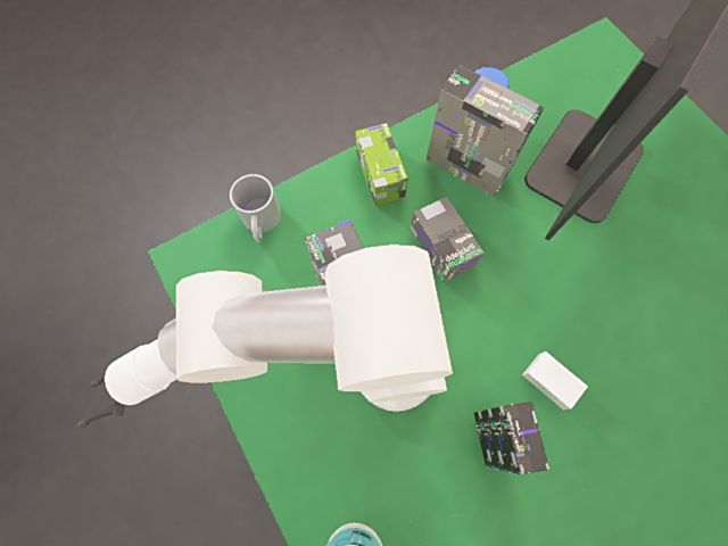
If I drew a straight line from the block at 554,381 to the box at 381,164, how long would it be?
476 mm
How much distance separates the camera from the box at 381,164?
848 mm
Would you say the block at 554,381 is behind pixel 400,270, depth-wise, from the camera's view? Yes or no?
yes
